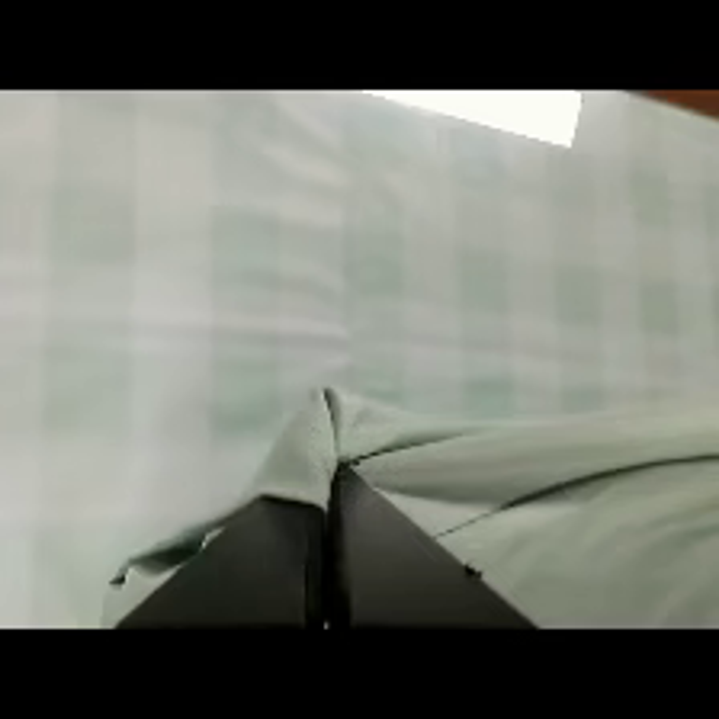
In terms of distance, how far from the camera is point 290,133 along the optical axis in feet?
1.414

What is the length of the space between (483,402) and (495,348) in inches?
1.43

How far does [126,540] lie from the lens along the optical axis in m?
0.354

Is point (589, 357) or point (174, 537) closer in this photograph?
point (174, 537)

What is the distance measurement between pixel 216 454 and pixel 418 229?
18.4cm

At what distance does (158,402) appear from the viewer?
37.3 centimetres

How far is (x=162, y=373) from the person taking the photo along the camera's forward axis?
0.376 meters

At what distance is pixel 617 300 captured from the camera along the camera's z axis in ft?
1.733

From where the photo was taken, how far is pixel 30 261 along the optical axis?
35.6 centimetres

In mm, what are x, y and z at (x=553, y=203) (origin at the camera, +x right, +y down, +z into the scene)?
(146, -112, 515)

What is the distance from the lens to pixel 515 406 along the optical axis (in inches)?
18.60

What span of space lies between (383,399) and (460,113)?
0.196m

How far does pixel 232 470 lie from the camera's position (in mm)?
384

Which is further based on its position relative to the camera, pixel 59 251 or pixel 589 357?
pixel 589 357

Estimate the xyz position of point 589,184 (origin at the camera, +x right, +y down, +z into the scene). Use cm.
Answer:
(17.6, -13.0, 53.3)

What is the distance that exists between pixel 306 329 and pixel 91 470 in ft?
0.439

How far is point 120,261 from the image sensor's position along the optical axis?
37.5cm

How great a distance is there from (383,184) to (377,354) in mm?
103

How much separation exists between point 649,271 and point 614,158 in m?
0.084

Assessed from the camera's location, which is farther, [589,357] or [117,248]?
[589,357]

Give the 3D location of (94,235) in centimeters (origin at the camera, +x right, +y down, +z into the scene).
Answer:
(-11.6, -6.6, 37.2)
